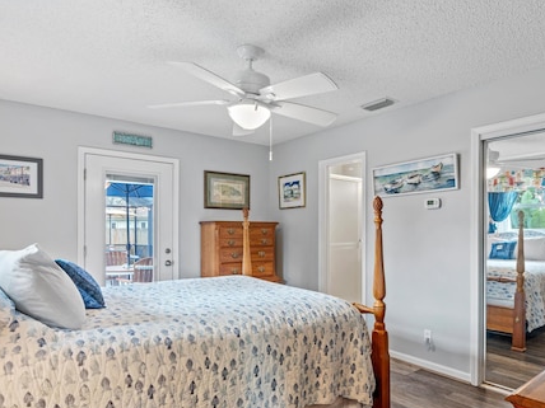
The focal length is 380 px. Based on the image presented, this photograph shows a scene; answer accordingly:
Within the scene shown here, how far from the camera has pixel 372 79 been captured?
9.81 ft

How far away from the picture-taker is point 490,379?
289cm

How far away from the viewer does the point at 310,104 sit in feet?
11.7

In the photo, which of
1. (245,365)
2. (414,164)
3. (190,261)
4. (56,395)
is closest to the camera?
(56,395)

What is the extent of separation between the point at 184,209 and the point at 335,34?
9.28 feet

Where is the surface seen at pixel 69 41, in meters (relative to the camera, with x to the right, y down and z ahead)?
(-1.24, -0.99, 2.52)

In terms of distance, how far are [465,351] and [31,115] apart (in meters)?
4.44

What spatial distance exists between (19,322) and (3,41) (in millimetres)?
1922

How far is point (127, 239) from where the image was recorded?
4.17 meters

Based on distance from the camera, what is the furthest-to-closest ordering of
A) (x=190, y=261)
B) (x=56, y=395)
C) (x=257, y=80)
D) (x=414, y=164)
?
(x=190, y=261)
(x=414, y=164)
(x=257, y=80)
(x=56, y=395)

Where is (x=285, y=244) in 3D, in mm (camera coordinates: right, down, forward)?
(196, 555, 5040)

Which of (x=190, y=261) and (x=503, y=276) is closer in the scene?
(x=503, y=276)

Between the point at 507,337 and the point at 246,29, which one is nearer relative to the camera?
the point at 246,29

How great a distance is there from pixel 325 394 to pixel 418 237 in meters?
1.96

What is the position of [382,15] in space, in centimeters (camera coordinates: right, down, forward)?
(62, -104, 213)

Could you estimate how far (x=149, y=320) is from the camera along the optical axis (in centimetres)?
181

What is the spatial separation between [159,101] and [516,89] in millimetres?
2972

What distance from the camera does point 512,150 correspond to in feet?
9.45

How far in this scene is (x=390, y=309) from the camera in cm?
371

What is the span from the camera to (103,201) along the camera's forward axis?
4077mm

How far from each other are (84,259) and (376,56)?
10.8 ft

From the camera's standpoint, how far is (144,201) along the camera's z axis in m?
4.33

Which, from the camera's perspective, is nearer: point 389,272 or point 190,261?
point 389,272
